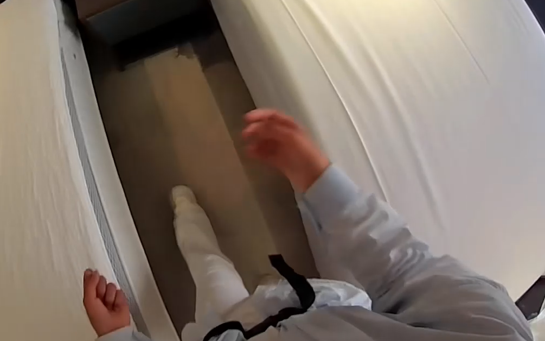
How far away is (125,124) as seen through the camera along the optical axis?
5.011ft

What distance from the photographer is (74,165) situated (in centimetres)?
81.9

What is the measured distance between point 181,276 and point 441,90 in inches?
44.26

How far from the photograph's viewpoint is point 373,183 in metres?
0.875

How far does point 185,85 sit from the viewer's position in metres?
1.421

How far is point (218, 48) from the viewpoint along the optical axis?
148.9 centimetres

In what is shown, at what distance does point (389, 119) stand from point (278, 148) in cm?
56.7

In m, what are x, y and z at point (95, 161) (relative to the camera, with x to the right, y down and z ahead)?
(-0.567, -0.018, 0.965)

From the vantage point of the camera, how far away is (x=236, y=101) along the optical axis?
1572mm

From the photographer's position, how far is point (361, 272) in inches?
16.69

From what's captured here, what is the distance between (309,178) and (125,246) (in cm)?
75.4

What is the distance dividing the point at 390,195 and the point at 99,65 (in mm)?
1475

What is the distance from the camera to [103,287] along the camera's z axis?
0.460 meters

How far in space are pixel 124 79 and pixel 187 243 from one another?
0.878 m

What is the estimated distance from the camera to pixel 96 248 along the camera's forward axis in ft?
2.633

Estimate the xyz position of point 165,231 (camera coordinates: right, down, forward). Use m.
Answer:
(-0.454, 0.274, 1.374)

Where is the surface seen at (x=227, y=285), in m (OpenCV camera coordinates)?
(-0.104, 0.293, 0.801)
